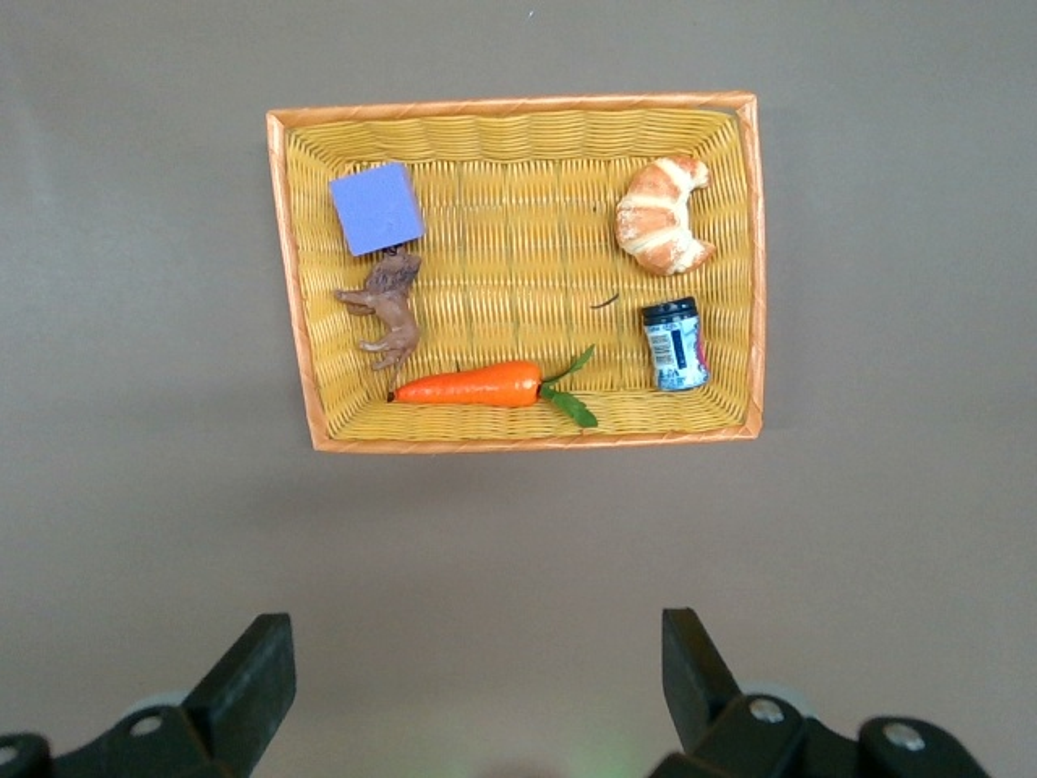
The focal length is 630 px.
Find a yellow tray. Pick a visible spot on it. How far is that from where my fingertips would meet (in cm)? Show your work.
Where the fingertips would meet: at (480, 619), depth ≈ 16.4 cm
Yellow tray: at (300, 261), depth ≈ 51.8 cm
Ahead = object depth - fingertip depth = 51.8 - 16.4 = 35.4 cm
Right of the fingertips ≈ -17.3 cm
Down from the fingertips ≈ -16.7 cm
Total distance = √(ahead² + right² + down²) = √(35.4² + (-17.3)² + (-16.7)²) = 42.8 cm
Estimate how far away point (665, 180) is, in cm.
51.8
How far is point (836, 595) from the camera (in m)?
0.624
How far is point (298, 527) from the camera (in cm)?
61.1
